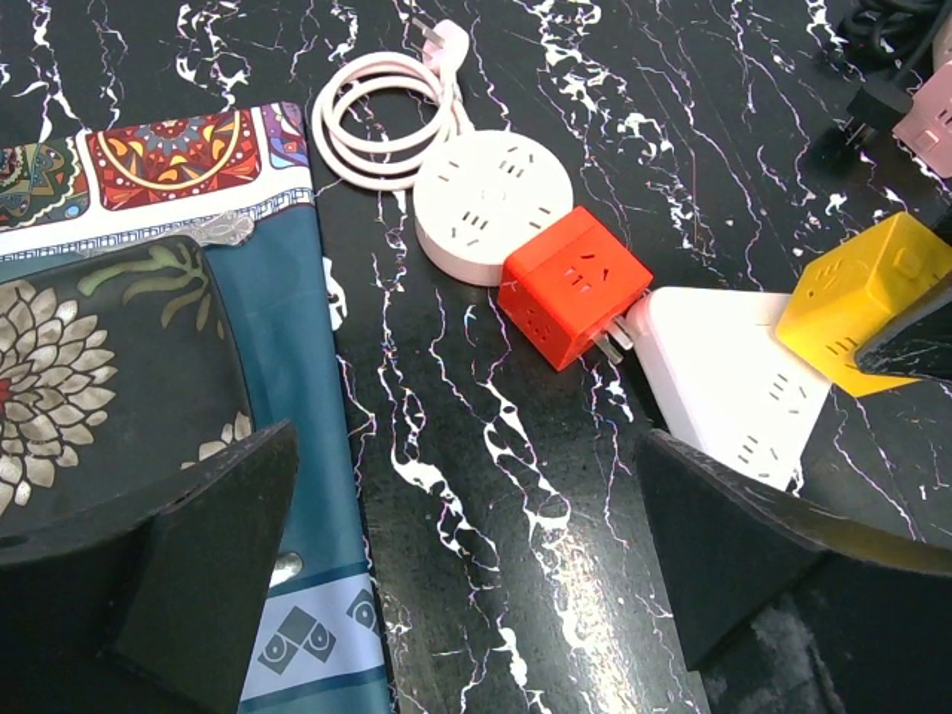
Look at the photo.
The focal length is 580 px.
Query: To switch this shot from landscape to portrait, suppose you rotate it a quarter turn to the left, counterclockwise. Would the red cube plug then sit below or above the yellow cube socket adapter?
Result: below
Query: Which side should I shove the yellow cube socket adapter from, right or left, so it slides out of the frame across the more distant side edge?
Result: right
